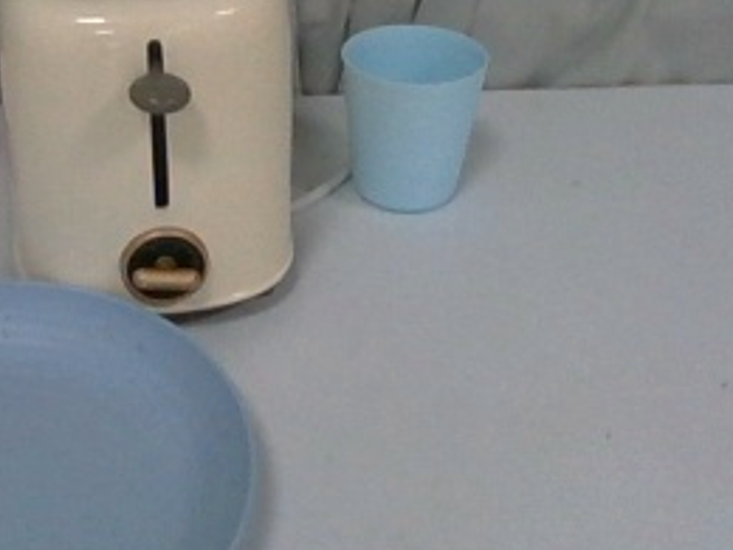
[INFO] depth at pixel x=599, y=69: 0.750 m
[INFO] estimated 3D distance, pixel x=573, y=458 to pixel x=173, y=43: 0.235 m
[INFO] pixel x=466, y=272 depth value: 0.590 m
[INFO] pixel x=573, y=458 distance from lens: 0.488 m
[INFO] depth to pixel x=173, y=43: 0.449 m
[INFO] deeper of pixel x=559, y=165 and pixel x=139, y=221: pixel x=559, y=165
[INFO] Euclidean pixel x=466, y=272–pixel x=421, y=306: 0.040 m
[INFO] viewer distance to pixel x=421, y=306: 0.563 m
